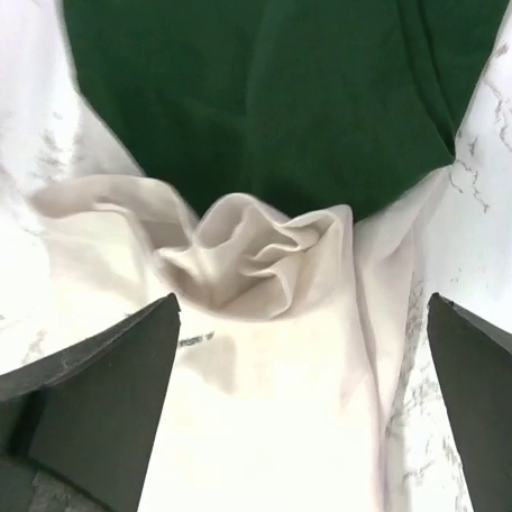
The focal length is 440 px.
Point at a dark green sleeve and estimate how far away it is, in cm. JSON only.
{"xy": [305, 94], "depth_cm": 23.4}
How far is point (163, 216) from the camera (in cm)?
24.4
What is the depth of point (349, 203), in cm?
22.9
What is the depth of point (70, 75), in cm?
32.9
